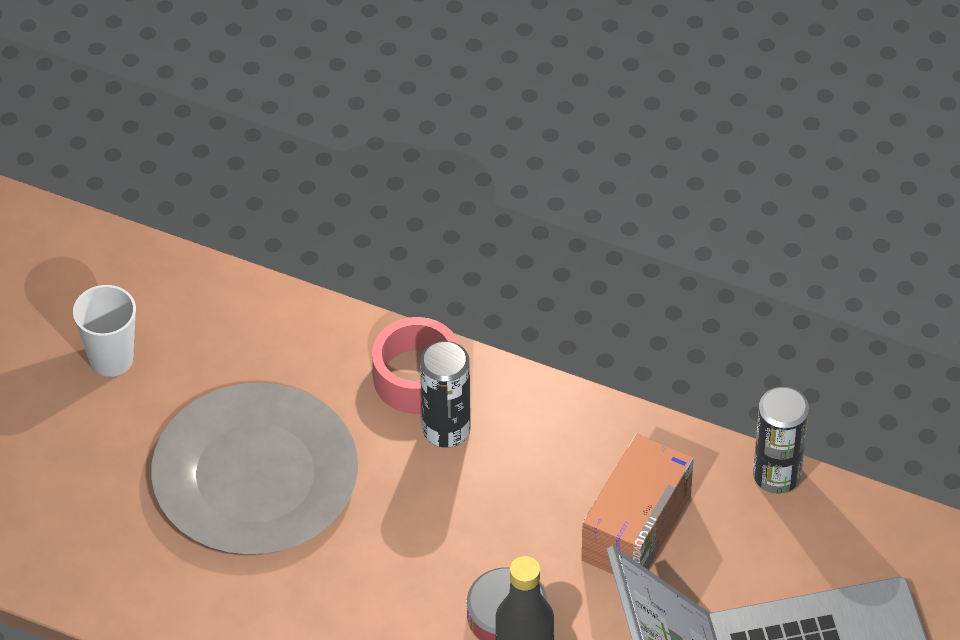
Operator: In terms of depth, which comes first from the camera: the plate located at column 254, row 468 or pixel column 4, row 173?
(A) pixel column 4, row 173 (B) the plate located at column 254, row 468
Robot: B
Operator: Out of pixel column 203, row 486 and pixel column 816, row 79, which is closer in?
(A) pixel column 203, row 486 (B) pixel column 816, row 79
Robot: A
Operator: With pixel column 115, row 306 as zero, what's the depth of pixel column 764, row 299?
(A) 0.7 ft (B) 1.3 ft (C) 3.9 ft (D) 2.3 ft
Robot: C
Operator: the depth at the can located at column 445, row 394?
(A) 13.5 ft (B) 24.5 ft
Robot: A
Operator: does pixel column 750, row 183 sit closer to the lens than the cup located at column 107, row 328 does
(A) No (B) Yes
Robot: A
